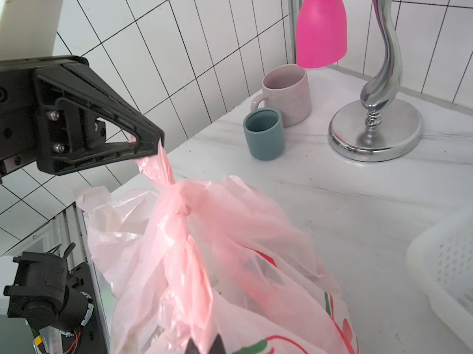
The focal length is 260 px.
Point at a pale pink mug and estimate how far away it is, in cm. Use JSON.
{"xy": [286, 96], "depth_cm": 53.6}
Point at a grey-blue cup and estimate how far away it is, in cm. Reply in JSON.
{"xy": [262, 124], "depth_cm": 54.6}
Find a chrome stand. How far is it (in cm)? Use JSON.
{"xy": [375, 127], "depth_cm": 47.6}
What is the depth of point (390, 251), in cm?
37.0
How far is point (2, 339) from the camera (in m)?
0.51
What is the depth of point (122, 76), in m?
0.57
